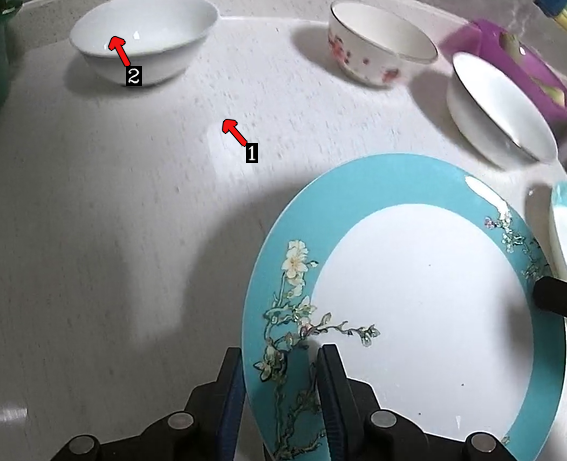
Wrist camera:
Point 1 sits 23.3 centimeters from the camera.
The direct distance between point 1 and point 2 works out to 17.0 centimeters.
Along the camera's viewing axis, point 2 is 26.0 centimeters out.
